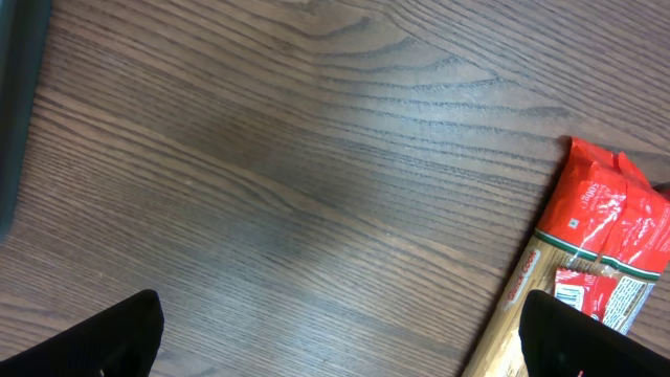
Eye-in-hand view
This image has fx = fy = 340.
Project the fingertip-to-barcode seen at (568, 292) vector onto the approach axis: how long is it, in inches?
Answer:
3.7 inches in the pointing direction.
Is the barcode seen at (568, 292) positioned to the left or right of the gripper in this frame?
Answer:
Should be right.
